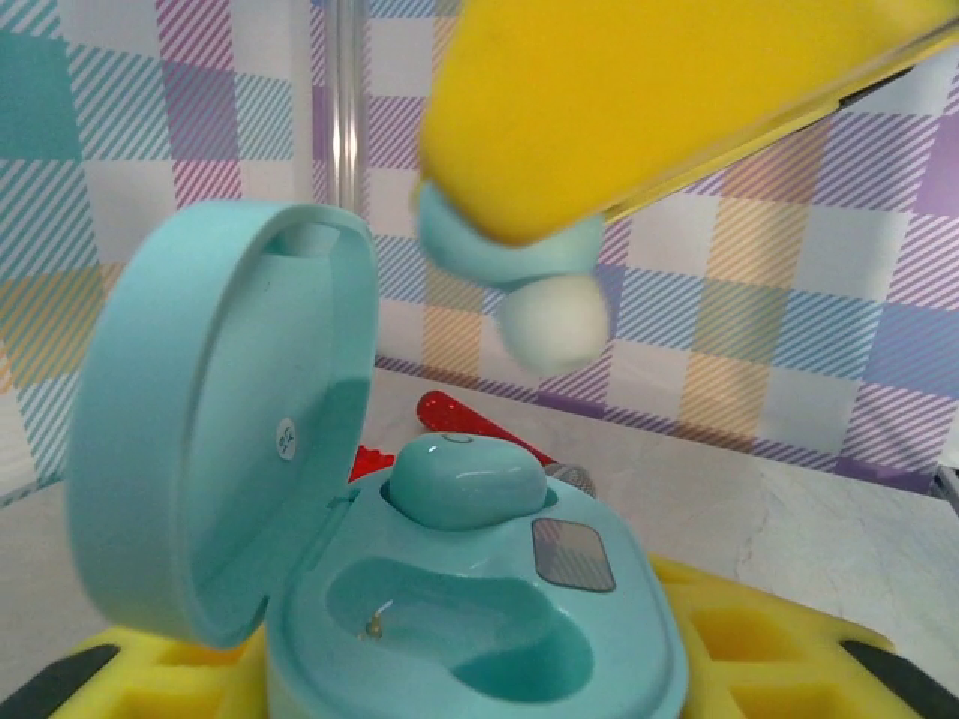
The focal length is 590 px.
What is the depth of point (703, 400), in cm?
69.6
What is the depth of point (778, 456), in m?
0.678
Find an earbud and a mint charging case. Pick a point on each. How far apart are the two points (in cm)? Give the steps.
Earbud: at (454, 483), depth ≈ 7.9 cm
Mint charging case: at (544, 635), depth ≈ 6.3 cm
Gap across the image ≈ 1.7 cm
Depth gap = 7.9 - 6.3 = 1.6 cm
Total distance = √(gap across the image² + depth gap²) = √(1.7² + 1.6²) = 2.3 cm
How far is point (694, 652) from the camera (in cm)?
6.2
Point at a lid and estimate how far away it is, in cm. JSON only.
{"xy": [225, 270], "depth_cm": 5.0}
